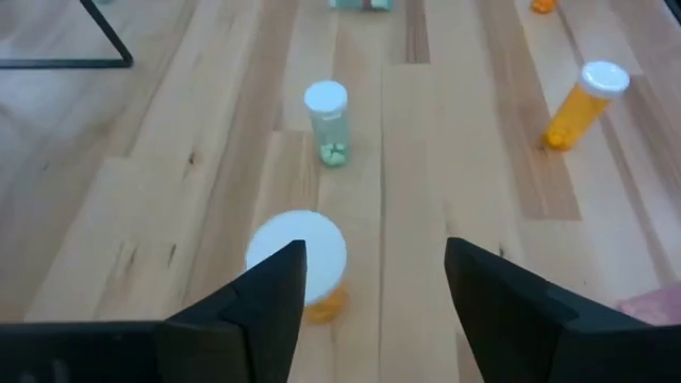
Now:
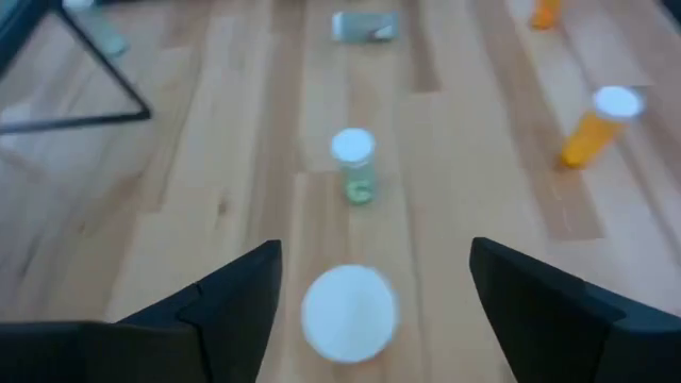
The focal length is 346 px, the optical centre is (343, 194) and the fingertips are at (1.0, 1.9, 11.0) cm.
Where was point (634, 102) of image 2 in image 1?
[623, 76]
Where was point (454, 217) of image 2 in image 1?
[428, 187]
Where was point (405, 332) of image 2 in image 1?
[364, 292]
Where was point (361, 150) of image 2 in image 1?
[331, 103]
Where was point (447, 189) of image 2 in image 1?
[424, 159]
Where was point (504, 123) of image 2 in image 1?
[491, 100]
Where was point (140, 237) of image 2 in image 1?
[104, 182]
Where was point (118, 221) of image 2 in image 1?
[83, 165]
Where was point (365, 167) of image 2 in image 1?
[337, 122]
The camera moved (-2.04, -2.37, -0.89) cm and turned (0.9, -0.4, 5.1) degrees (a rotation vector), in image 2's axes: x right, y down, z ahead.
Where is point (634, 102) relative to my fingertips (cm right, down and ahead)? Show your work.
Same point in image 1: (623, 76)
Lens distortion: small
Without the rotation = (623, 76) rotated by (-0.9, 0.4, -5.1) degrees = (614, 57)
Shift in y = 57 − 102 = -45 px
Pixels from centre = 57 − 194 = -137 px
Depth = (focal length × move down − pixels from centre × move ahead) / shift = (346 × (-2.37) − (-137) × (-0.89)) / (-45) = (-820.02 − 121.93) / (-45) = -941.95 / (-45) = 20.9 cm
Right of the camera ≈ 17.8 cm
Down from the camera ≈ -5.6 cm
From the fingertips = (right, down, depth) − fingertips = (17.8, -5.6, 20.9) − (1.0, 1.9, 11.0) = (16.8, -7.5, 9.9) cm
Between the fingers? no
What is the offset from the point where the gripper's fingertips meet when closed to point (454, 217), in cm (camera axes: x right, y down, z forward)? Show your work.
Same point in image 1: (428, 187)
Lens distortion: small
Without the rotation = (428, 187) rotated by (-0.9, 0.4, -5.1) degrees = (430, 185)
Shift in y = 185 − 217 = -32 px
Pixels from centre = 185 − 194 = -9 px
Depth = (focal length × move down − pixels from centre × move ahead) / shift = (346 × (-2.37) − (-9) × (-0.89)) / (-32) = (-820.02 − 8.01) / (-32) = -828.03 / (-32) = 25.9 cm
Right of the camera = (x − centre x) × depth / focal length = (454 − 343) × 25.9 / 346 = 8.3 cm
Down from the camera = (y − centre y) × depth / focal length = (217 − 194) × 25.9 / 346 = 1.7 cm
From the fingertips = (right, down, depth) − fingertips = (8.3, 1.7, 25.9) − (1.0, 1.9, 11.0) = (7.3, -0.2, 14.9) cm
Between the fingers? no
